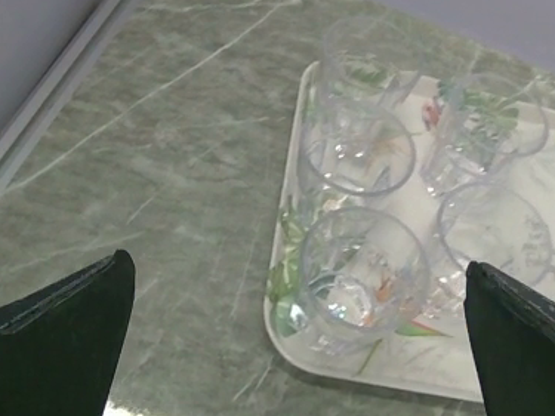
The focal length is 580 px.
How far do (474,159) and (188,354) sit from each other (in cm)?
31.3

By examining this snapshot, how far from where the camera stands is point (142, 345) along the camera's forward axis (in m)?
0.403

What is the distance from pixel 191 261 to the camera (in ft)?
1.442

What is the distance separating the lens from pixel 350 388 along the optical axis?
41.1 centimetres

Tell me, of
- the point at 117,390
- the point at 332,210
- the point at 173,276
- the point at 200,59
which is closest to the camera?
the point at 117,390

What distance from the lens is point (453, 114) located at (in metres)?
0.557

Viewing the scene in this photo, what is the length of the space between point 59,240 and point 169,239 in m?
0.077

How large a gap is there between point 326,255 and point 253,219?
6.5cm

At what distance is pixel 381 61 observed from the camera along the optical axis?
586 mm

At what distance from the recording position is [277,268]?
443 millimetres

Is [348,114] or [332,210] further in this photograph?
[348,114]

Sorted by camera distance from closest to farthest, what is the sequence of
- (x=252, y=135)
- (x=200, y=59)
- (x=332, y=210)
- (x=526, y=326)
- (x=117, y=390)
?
(x=526, y=326) → (x=117, y=390) → (x=332, y=210) → (x=252, y=135) → (x=200, y=59)

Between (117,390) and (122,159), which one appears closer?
(117,390)

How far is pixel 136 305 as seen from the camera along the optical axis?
1.364 feet

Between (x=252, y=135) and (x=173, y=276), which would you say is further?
(x=252, y=135)

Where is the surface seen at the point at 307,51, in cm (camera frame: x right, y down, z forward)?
(3.0, -15.6, 57.5)

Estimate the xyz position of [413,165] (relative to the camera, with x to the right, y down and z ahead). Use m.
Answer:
(0.123, -0.039, 0.514)

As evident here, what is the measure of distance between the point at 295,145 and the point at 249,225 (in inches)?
3.45

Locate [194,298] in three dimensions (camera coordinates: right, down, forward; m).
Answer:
(-0.059, 0.065, 0.425)

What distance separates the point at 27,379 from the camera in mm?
101

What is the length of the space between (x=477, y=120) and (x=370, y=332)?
0.843ft

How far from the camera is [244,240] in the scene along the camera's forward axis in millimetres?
456

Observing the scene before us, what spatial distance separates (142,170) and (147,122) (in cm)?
4.9
